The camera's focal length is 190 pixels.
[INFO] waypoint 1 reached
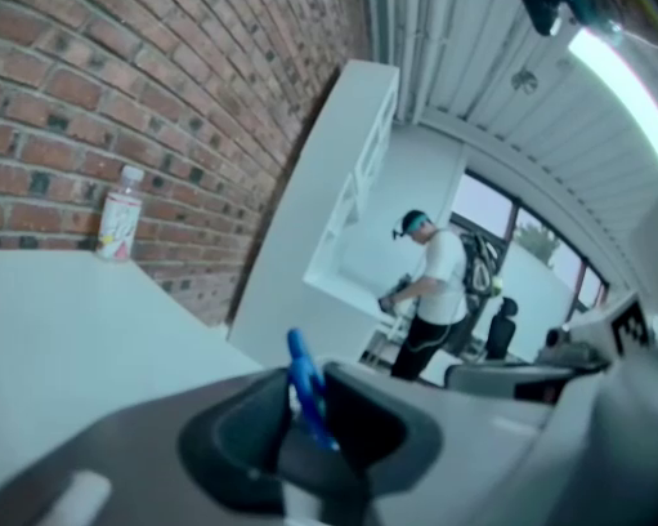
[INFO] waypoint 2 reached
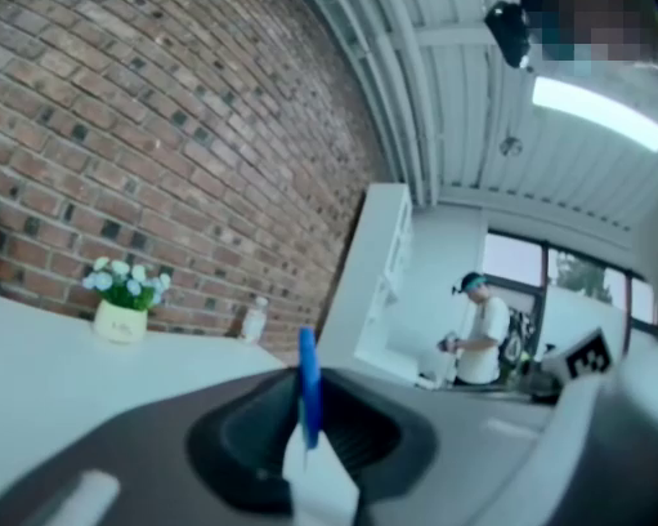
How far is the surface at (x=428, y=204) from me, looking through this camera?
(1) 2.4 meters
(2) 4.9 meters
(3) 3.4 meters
(1) 2.4 meters

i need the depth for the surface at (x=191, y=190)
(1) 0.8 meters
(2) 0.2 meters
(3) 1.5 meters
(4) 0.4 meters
(4) 0.4 meters

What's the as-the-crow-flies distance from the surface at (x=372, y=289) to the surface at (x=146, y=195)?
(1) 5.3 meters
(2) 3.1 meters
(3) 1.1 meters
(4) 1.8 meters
(3) 1.1 meters

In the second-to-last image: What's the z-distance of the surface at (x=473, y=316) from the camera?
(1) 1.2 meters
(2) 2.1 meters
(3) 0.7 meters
(2) 2.1 meters

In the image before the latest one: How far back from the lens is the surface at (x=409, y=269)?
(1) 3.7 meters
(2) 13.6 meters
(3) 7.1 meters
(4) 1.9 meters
(4) 1.9 meters

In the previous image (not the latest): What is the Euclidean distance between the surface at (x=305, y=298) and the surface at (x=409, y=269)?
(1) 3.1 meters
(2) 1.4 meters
(2) 1.4 meters

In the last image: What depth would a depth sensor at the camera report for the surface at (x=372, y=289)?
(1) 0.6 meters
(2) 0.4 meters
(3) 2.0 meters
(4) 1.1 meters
(4) 1.1 meters

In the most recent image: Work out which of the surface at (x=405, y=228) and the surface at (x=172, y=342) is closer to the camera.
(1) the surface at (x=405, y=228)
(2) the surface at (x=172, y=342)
(2) the surface at (x=172, y=342)

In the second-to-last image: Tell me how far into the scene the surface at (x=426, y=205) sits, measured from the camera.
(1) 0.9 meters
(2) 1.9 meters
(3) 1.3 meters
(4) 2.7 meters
(2) 1.9 meters

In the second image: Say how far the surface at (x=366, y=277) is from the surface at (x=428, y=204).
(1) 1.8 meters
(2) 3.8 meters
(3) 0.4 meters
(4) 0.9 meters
(1) 1.8 meters

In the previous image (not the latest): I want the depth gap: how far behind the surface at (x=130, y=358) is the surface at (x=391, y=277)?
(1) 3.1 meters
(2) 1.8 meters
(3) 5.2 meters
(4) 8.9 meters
(2) 1.8 meters

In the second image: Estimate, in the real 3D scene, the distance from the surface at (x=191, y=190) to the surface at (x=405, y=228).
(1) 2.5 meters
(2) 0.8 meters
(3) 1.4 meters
(3) 1.4 meters

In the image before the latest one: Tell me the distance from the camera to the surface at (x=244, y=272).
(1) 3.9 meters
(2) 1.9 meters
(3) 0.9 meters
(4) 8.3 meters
(3) 0.9 meters

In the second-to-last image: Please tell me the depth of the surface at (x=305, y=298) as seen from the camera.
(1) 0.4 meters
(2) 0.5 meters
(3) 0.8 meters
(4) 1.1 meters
(3) 0.8 meters

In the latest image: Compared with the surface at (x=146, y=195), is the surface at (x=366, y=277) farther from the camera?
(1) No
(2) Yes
(2) Yes

